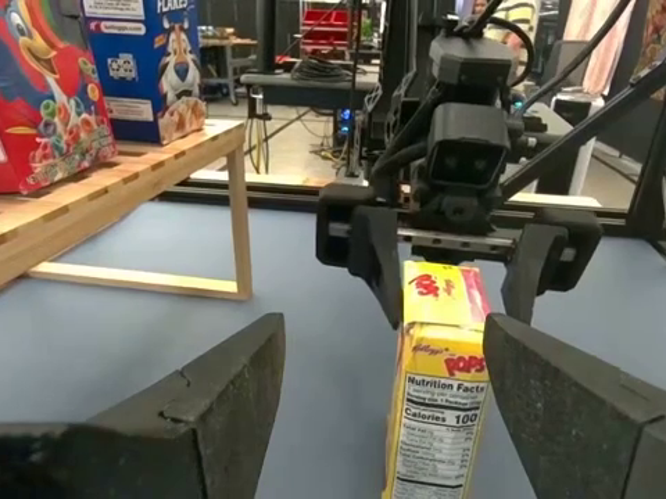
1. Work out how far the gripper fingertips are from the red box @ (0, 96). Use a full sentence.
The gap between the jaw tips and the red box @ (0, 96) is about 0.177 m.
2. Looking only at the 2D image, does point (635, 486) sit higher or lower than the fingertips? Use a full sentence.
Point (635, 486) is lower in the 2D image.
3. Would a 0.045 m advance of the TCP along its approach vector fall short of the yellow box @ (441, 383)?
yes
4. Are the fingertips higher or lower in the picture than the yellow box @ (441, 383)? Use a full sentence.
The fingertips are higher in the picture.
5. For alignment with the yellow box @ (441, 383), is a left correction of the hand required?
no
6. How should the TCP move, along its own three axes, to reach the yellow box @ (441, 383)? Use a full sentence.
The hand-frame displacement from the fingertips to the yellow box @ (441, 383) is 0.032 m right, 0.065 m down and 0.069 m forward.
